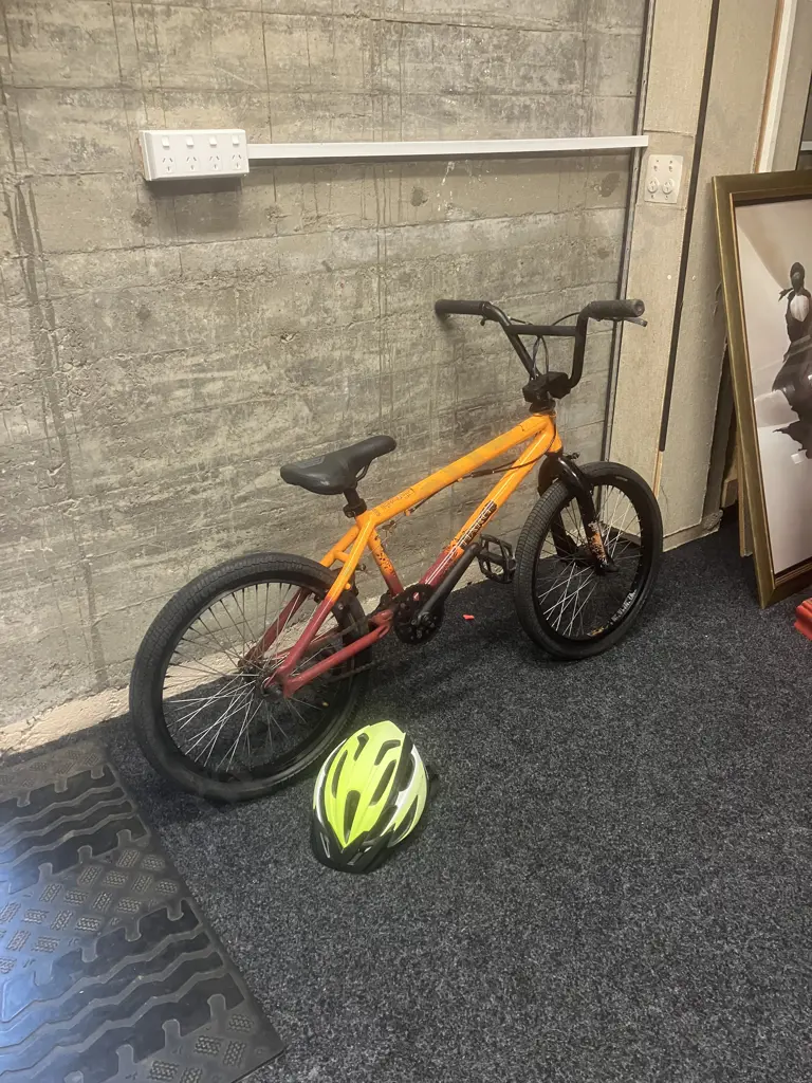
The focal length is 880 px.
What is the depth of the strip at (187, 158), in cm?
167.7
